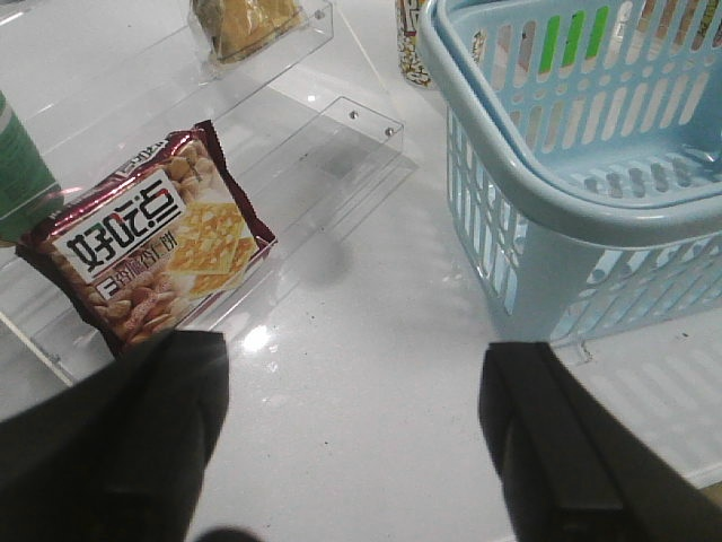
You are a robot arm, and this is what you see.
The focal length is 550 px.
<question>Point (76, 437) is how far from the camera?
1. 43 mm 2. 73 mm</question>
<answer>2. 73 mm</answer>
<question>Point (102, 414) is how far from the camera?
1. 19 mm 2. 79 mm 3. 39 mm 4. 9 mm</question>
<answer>2. 79 mm</answer>
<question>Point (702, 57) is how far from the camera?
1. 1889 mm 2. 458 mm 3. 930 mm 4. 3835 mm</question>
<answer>2. 458 mm</answer>
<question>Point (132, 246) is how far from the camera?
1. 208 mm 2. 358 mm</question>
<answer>2. 358 mm</answer>
